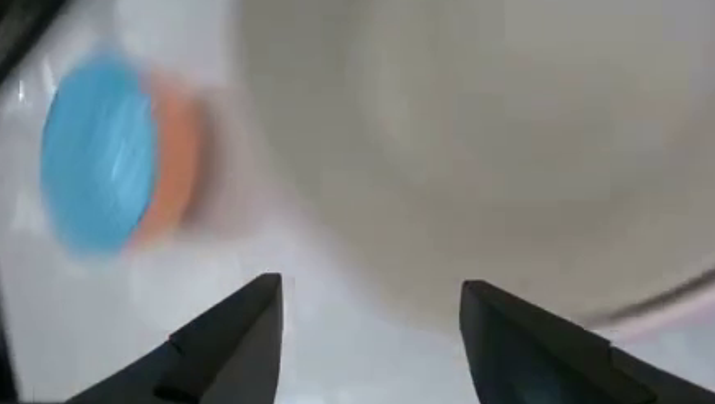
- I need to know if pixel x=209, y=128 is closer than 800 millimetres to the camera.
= Yes.
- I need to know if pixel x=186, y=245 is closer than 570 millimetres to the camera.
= Yes.
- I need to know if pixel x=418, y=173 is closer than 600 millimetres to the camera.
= Yes.
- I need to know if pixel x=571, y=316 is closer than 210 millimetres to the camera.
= Yes.
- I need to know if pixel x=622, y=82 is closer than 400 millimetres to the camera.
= Yes.
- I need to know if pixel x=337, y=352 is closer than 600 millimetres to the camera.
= Yes.
